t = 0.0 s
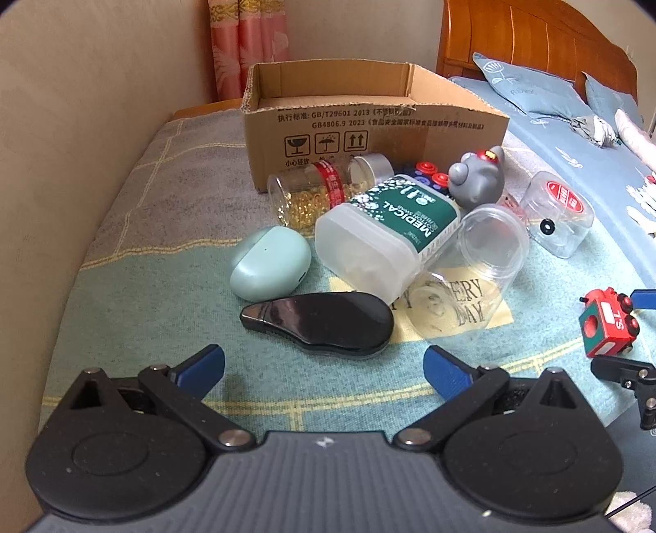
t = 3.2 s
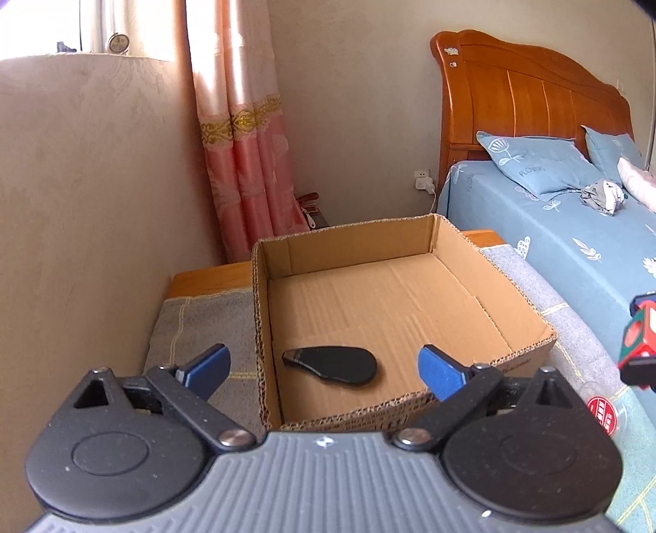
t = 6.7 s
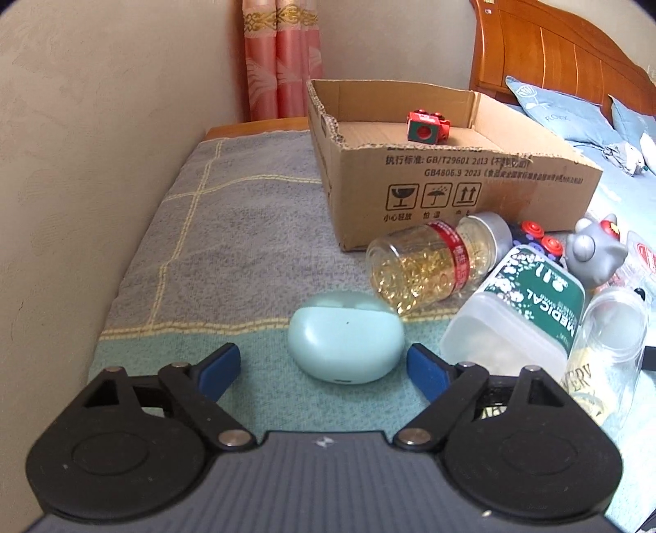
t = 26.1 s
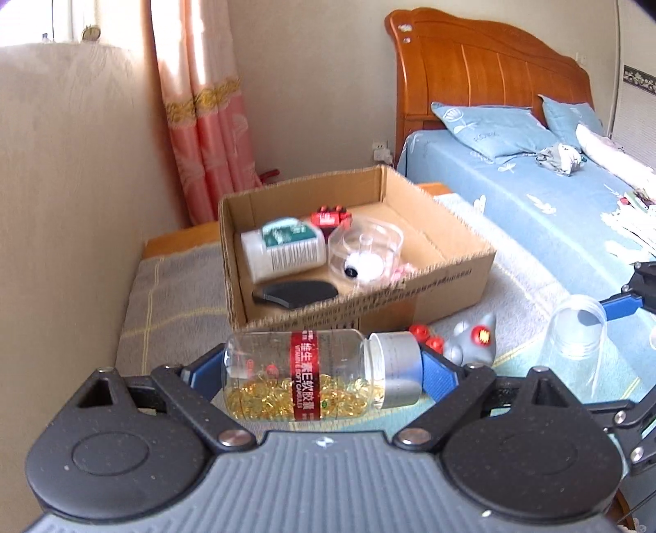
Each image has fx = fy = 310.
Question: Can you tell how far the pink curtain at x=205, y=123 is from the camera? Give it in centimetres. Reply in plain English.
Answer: 59.6 centimetres or so.

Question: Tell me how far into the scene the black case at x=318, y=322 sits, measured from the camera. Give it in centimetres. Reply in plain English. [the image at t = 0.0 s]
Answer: It's about 16.5 centimetres away.

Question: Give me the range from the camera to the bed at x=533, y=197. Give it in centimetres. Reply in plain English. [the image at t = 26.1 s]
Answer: I'd estimate 75.1 centimetres.

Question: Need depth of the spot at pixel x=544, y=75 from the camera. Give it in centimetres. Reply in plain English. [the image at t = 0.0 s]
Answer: 96.1 centimetres from the camera.

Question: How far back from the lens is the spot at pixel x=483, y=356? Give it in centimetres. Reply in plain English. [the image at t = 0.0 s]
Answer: Roughly 16.0 centimetres.

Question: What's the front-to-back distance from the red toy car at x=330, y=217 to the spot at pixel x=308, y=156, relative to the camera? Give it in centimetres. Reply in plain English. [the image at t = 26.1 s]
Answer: Around 101.9 centimetres deeper.

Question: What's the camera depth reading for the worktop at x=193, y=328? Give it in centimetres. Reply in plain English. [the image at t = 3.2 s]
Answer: Roughly 34.7 centimetres.

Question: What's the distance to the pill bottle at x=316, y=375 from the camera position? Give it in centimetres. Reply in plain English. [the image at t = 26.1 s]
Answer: That's 12.1 centimetres.

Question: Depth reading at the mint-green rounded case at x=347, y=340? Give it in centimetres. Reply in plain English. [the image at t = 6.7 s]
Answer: Close to 13.9 centimetres.

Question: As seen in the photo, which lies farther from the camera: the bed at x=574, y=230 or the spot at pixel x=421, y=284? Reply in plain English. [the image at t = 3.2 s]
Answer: I'd go with the bed at x=574, y=230.

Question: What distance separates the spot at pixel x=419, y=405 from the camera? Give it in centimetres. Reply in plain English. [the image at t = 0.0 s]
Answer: Estimated at 14.6 centimetres.

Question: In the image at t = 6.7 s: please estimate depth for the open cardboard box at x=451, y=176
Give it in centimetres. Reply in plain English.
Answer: Depth: 17.2 centimetres.

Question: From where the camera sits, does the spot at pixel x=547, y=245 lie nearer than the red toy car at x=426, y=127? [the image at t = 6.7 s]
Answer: Yes.

